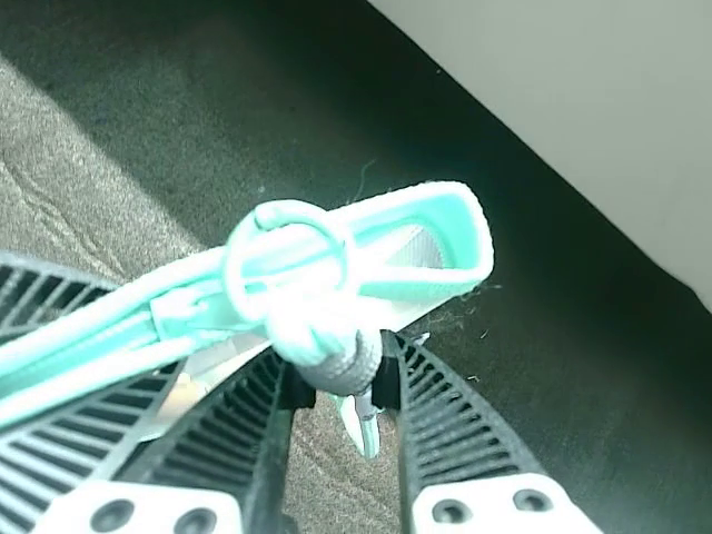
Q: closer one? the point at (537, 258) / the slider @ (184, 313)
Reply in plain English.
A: The slider @ (184, 313), by the look of it.
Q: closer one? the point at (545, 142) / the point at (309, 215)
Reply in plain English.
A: The point at (309, 215), by the look of it.
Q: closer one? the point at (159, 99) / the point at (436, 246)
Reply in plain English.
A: The point at (436, 246), by the look of it.
